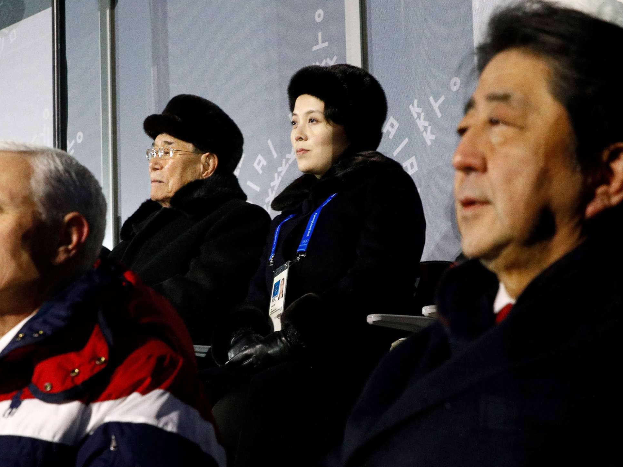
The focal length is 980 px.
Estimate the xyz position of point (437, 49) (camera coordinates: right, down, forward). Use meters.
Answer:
(0.59, -0.87, 4.62)

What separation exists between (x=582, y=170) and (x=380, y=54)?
3.58m

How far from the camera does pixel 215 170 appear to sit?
4.29 meters

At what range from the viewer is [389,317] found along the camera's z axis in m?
2.49

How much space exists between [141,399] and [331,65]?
8.95 ft

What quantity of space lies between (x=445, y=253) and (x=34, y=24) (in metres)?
4.24

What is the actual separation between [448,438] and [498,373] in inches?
4.4

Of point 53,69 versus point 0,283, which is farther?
point 53,69

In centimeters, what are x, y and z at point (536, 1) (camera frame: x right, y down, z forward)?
(35, -37, 155)

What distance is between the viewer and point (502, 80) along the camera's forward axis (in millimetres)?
1492

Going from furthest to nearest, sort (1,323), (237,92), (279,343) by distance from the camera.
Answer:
(237,92)
(279,343)
(1,323)

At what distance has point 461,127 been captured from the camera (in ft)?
5.12

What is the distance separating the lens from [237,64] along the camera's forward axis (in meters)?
5.79

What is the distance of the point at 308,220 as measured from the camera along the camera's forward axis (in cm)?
334

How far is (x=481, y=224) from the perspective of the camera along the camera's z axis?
1.46 metres

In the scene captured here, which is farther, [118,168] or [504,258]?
[118,168]

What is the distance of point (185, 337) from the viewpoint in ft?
6.66

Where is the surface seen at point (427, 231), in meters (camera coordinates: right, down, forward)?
(0.55, -0.01, 4.65)

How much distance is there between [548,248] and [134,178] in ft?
17.4

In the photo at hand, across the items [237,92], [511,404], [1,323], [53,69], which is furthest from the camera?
[53,69]

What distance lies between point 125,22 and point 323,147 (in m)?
3.57

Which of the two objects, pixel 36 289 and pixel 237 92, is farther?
pixel 237 92

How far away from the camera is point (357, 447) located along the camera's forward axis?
1.41m
